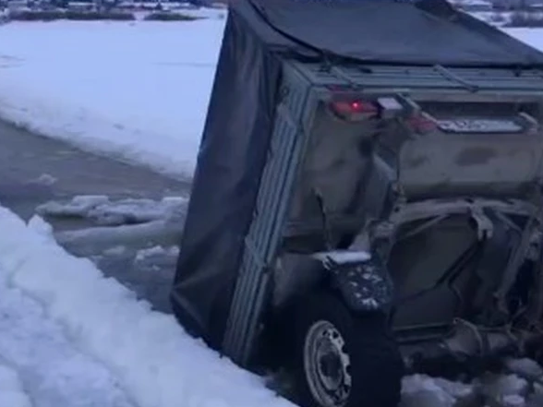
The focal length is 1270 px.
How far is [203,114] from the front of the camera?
21271mm

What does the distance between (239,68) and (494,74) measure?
4.29 ft

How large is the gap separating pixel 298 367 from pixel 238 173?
3.43 feet

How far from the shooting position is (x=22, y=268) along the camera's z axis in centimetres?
848

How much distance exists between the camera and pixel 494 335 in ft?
21.3

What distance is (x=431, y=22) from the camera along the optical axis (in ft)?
23.6

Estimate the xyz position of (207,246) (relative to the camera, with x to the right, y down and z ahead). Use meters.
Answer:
(-0.35, 0.23, 6.83)

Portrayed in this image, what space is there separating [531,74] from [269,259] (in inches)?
65.5

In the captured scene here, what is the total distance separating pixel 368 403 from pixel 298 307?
2.50 ft

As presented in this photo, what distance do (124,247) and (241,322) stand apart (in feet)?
12.0

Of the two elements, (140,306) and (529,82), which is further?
(140,306)

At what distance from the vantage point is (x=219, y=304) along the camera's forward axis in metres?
6.68

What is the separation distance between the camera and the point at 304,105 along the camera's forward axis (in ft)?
19.1

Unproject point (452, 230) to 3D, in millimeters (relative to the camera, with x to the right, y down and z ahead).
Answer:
(910, 134, 6349)

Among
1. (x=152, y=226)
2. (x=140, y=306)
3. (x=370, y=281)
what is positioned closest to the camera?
(x=370, y=281)

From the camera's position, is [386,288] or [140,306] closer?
[386,288]

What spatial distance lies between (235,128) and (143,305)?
5.37 feet

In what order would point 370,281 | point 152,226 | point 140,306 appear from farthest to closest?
point 152,226 > point 140,306 > point 370,281

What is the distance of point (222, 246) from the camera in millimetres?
6650

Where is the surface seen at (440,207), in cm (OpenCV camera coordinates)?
(82, 2, 613)

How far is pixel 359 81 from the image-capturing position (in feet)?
19.3

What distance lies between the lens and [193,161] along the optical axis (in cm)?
1505
